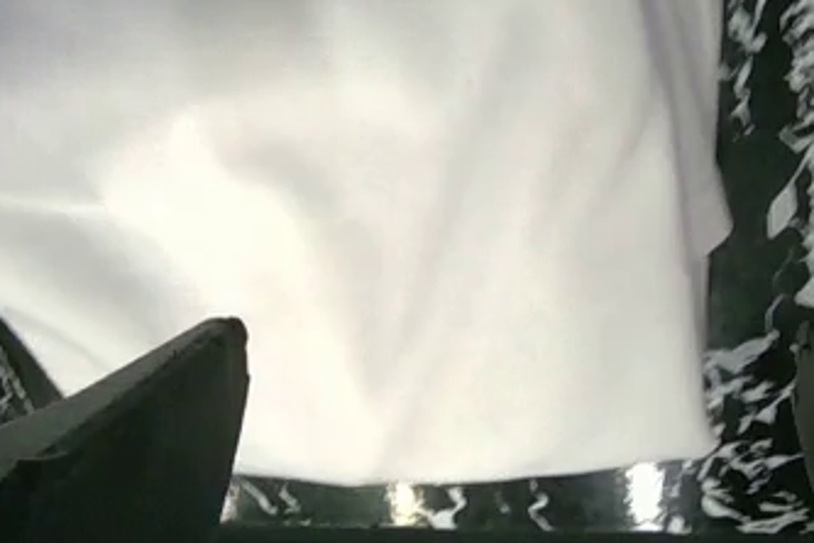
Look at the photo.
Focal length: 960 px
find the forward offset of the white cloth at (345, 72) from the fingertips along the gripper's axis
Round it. Projected onto the approach axis, the distance from the fingertips to the white cloth comes to 0.07 m.
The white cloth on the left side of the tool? Yes.
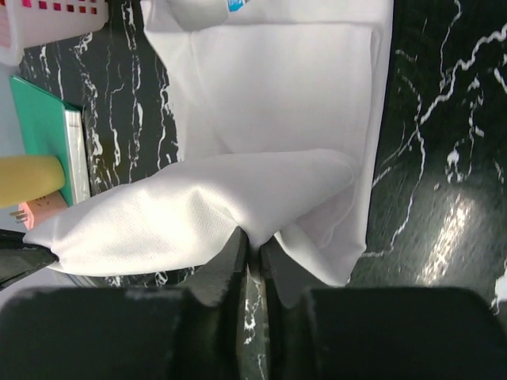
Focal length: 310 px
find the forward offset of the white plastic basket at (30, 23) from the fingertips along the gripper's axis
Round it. Projected onto the approach axis, the distance from the fingertips to the white plastic basket comes to 0.20 m.
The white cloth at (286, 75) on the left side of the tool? No.
